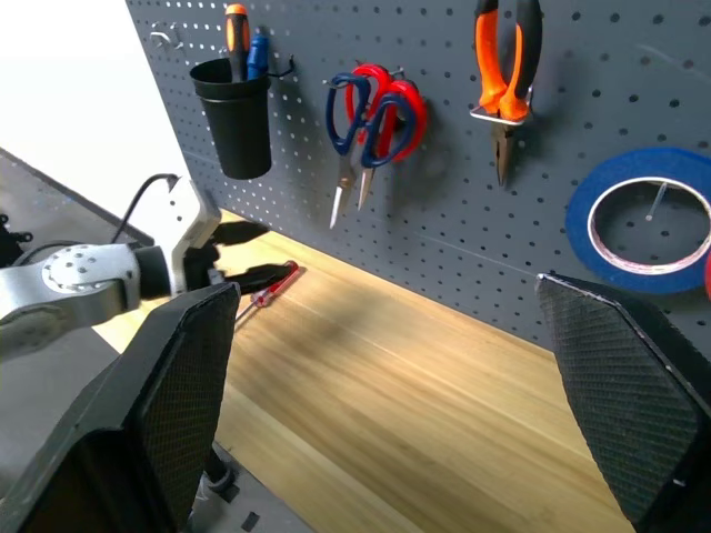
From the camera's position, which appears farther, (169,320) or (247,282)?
(247,282)

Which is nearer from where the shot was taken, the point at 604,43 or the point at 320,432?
the point at 604,43

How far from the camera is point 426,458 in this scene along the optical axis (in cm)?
41.5

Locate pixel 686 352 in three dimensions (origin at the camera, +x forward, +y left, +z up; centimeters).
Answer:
(6.5, -5.0, -1.3)

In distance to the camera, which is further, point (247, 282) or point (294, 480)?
point (247, 282)

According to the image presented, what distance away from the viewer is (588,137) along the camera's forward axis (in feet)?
1.105

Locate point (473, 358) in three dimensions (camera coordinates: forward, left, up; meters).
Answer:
(0.490, -0.139, -0.103)

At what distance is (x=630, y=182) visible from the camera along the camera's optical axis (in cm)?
32.1

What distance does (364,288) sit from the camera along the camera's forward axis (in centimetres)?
59.7

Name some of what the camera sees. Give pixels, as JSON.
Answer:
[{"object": "slim red-handled screwdriver", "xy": [277, 288]}]

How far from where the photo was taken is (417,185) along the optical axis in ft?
1.612

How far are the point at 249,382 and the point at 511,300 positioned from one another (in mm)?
317

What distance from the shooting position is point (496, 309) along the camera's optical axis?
1.723 ft

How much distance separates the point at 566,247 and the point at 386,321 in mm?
226

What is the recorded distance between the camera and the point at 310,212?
2.172ft

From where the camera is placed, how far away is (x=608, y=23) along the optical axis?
0.291 metres

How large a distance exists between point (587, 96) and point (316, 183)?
0.364 m

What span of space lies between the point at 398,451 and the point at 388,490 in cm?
3.8
